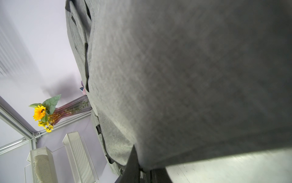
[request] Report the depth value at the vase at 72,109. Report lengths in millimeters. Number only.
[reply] 619
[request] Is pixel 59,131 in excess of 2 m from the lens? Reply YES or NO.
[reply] NO
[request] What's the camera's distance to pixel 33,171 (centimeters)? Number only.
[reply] 53.0
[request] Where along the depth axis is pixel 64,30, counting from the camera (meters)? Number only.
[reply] 0.469
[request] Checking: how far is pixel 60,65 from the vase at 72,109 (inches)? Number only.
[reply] 9.5
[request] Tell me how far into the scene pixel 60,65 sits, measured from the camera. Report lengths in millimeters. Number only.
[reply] 553
